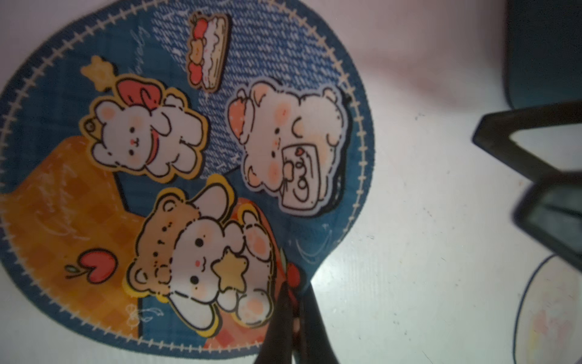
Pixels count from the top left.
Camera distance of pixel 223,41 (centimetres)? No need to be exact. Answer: roughly 9 cm
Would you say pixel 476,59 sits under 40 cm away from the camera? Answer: yes
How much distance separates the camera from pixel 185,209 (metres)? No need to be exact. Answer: roughly 0.11 m
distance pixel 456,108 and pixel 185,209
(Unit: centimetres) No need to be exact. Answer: roughly 24 cm
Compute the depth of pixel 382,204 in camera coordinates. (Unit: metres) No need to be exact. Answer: roughly 0.17 m
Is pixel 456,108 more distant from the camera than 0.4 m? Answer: no
